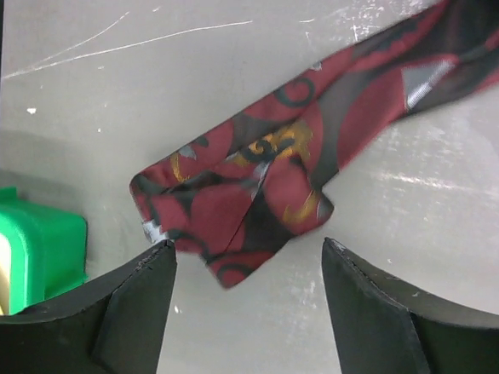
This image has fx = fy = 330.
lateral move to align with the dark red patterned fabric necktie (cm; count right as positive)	-0.5
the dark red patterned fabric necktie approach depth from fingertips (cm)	3.9
